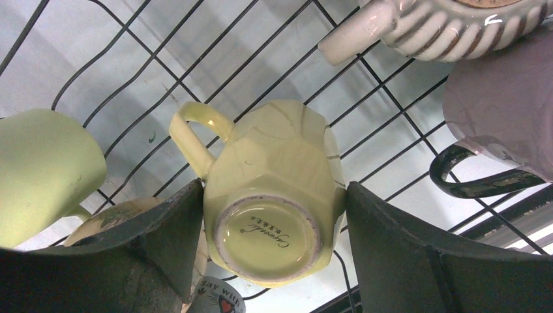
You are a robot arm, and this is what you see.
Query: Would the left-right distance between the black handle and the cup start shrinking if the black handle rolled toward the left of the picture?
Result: yes
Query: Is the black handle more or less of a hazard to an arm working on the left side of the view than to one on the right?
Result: less
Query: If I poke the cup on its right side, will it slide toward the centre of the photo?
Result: no
